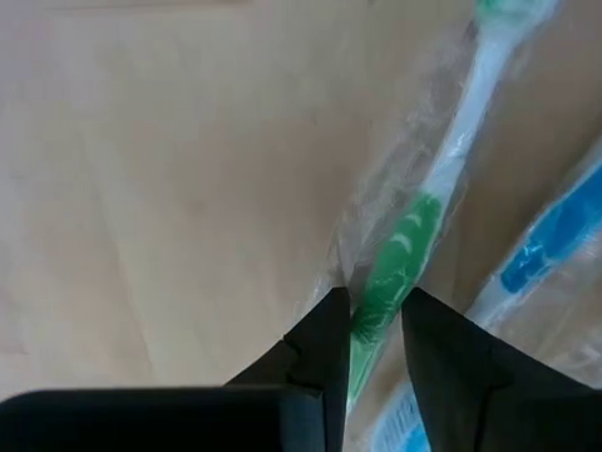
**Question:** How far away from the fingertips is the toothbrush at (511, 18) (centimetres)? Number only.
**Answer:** 7.1

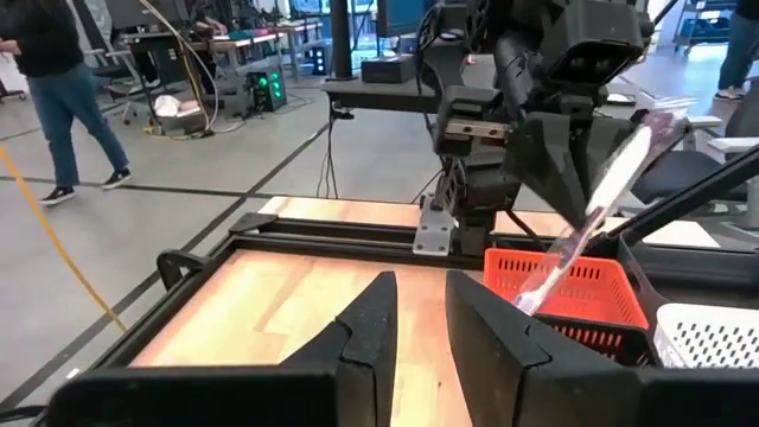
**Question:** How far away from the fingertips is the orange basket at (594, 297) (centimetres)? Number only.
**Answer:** 42.6

